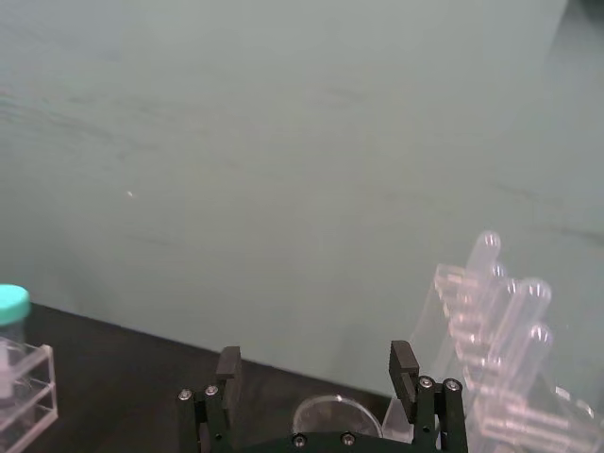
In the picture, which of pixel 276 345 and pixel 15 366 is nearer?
pixel 15 366

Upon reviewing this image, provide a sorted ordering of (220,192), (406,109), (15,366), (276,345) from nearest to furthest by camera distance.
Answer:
(15,366), (406,109), (220,192), (276,345)

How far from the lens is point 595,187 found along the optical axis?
1.788ft

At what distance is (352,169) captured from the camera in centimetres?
58.6

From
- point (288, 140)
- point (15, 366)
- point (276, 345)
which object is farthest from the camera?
point (276, 345)

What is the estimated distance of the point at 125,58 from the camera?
1.886ft

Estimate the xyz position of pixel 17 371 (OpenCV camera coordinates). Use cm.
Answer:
(-21.4, 10.9, 27.8)

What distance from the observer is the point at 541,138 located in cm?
52.9

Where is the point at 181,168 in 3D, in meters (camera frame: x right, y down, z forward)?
(-0.204, -0.101, 0.637)

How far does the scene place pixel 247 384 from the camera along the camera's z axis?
0.350m

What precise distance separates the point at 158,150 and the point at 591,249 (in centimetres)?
72.4

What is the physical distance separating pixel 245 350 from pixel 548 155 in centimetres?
66.0

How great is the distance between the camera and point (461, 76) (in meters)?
0.513

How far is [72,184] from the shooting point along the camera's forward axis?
0.685 m

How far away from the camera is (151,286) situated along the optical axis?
76.0cm

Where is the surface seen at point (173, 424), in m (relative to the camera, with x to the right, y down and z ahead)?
(-0.106, 0.164, 0.307)

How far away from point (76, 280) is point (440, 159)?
750 mm

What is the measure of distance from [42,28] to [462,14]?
626 millimetres

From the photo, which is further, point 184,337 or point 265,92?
point 184,337

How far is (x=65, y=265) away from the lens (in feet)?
2.517

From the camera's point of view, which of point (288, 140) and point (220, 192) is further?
point (220, 192)

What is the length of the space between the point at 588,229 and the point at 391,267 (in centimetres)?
30.6

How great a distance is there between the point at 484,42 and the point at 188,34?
16.45 inches
